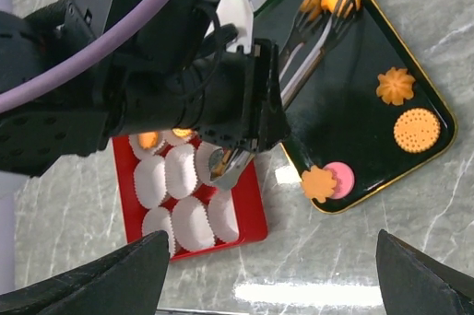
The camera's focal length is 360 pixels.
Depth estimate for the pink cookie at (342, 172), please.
17.1 inches.

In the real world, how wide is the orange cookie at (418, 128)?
1.9 inches.

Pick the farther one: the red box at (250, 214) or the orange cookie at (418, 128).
The red box.

